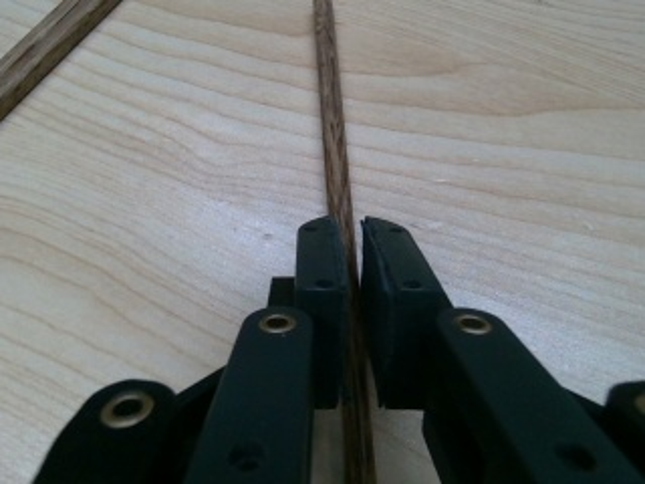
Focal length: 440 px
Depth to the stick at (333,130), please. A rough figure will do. Roughly 0.14 metres.
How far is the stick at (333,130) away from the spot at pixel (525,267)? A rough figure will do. Roughly 0.07 metres.
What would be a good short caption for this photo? Gripper closing around a brown stick
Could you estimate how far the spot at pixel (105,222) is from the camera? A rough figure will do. Roughly 0.12 metres.
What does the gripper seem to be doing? Grasping or releasing a thin brown stick
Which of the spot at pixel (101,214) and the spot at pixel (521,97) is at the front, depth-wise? The spot at pixel (101,214).
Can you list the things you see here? Black gripper, two brown sticks, light wood-grain surface
